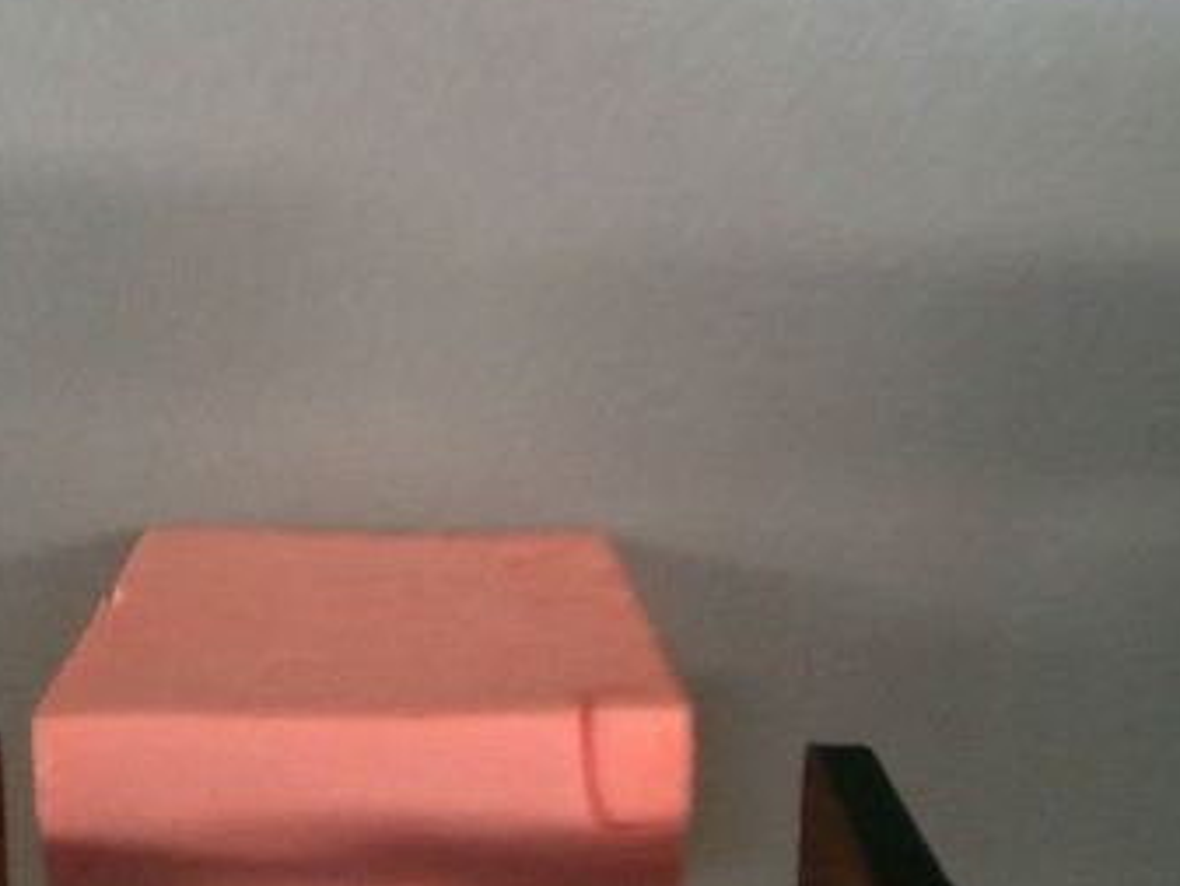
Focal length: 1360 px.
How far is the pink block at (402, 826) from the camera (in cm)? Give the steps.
Actual size ≈ 6.1 cm
Edges: (43, 826), (684, 826)
Size in pixels = 684 - 43 = 641 px
Depth = focal length * actual size / size in pixels = 1360 * 6.1 / 641 = 12.9 cm
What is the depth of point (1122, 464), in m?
0.189
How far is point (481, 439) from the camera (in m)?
0.185
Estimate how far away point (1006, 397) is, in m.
0.187
